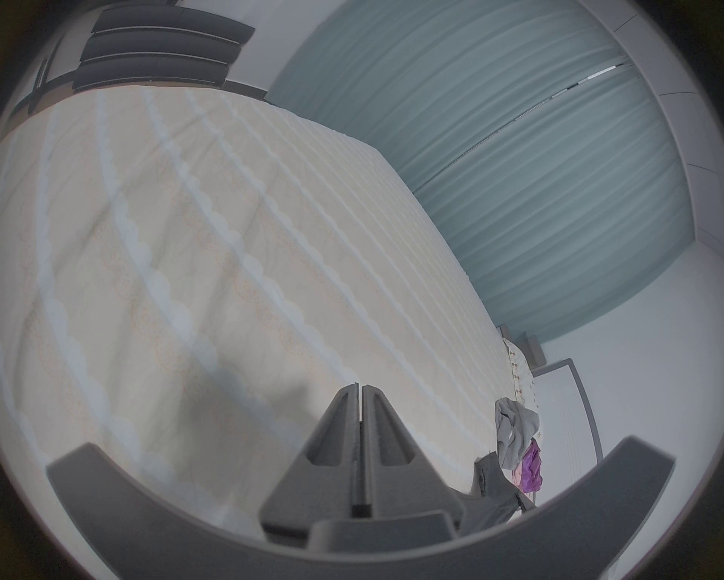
[INFO] point column 407, row 383 depth from viewpoint: 0.247 m
[INFO] nearer the camera, point column 356, row 165 or point column 401, row 158: point column 356, row 165
[INFO] direct distance point column 407, row 383–point column 487, row 269: 1.432 m
[INFO] distance from camera to point column 417, row 311: 0.359 m
[INFO] point column 487, row 269 z distance from camera: 1.329 m
[INFO] point column 201, row 264–point column 356, row 165 distance: 0.553 m
[INFO] Euclidean distance point column 401, row 158 to point column 285, row 204: 1.318 m
